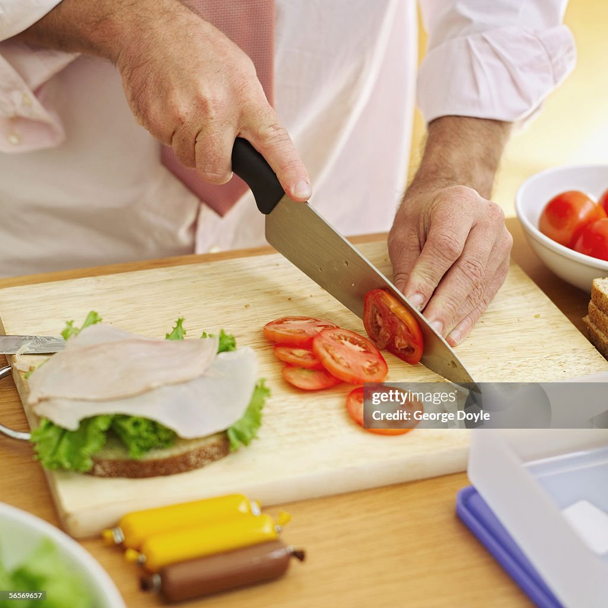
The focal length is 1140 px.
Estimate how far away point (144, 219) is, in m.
1.038
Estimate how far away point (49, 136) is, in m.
0.953
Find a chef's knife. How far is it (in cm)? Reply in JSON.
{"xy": [331, 255], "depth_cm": 83.5}
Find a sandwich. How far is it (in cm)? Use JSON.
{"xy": [142, 401], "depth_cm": 67.1}
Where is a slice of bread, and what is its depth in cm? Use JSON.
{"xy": [153, 458], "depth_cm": 68.1}
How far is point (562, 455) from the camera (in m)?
0.667
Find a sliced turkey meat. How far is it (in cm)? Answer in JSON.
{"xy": [176, 400], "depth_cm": 68.1}
